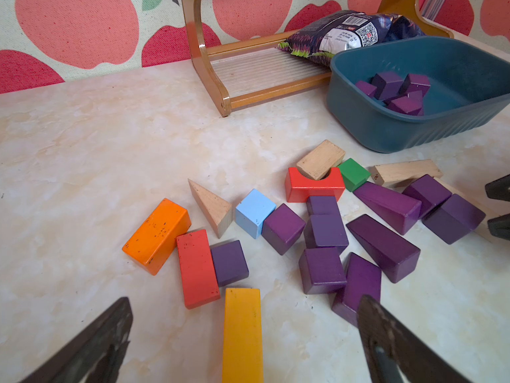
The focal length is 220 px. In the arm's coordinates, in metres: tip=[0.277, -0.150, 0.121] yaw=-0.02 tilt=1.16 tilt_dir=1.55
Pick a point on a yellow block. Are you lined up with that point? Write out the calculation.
Yellow block: pixel (242, 347)
Spot straight below the gripper: (241, 335)
Gap right in the image ≈ 0.001 m
Gap up in the image ≈ -0.007 m
Image right, in the arm's axes = (cos(yaw), sin(yaw)) = (cos(-0.02), sin(-0.02)) = (1.000, -0.020)
Image up, in the arm's axes = (-sin(yaw), cos(yaw)) = (0.020, 1.000)
Move = gap right × image right + gap up × image up = 0.001 × (1.000, -0.020) + (-0.007) × (0.020, 1.000) = (0.001, -0.007) m
Goal = tip + move = (0.277, -0.150) + (0.001, -0.007) = (0.278, -0.157) m
Length of the move = √(0.001² + (-0.007)²) = 0.007 m
Lined up (within 0.02 m)? 0.007 < 0.02, so yes
